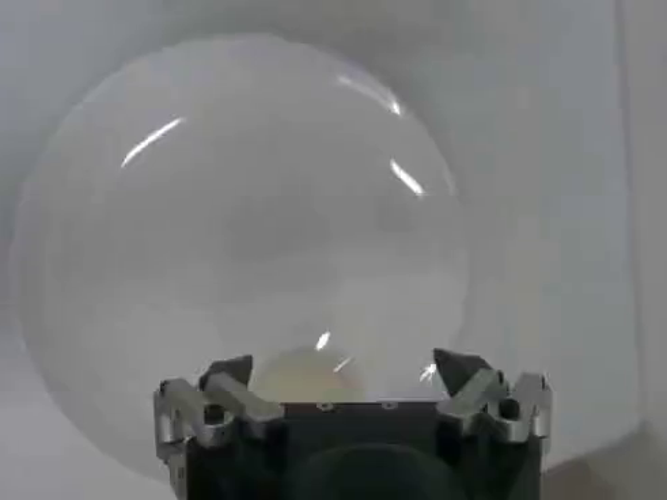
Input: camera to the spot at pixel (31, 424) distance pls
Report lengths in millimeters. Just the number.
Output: 288
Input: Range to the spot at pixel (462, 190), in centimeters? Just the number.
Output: 37.3
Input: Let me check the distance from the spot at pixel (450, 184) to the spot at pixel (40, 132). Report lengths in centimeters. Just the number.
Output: 29.2
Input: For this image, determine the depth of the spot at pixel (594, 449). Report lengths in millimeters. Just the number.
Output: 449
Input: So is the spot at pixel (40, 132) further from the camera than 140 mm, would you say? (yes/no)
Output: yes
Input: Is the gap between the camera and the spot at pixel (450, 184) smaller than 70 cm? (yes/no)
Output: yes
